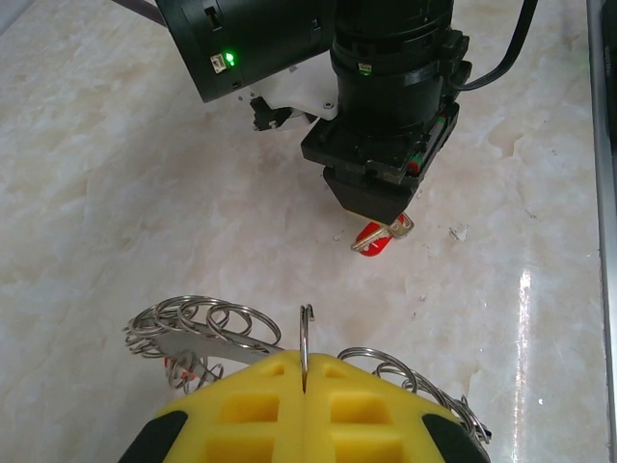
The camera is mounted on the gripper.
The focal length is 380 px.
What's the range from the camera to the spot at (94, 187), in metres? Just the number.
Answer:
0.362
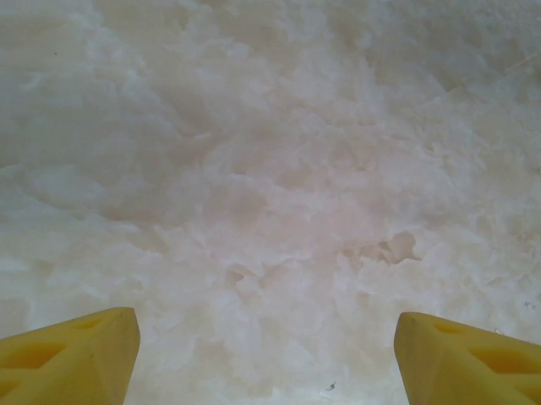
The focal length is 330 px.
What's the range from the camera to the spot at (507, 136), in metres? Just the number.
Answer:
0.366
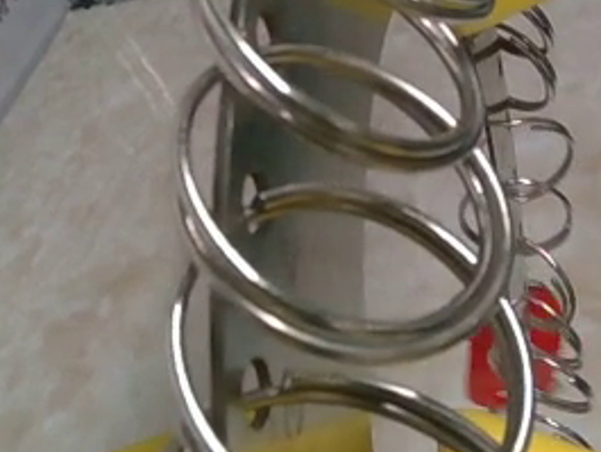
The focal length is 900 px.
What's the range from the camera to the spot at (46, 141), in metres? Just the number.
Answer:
0.763
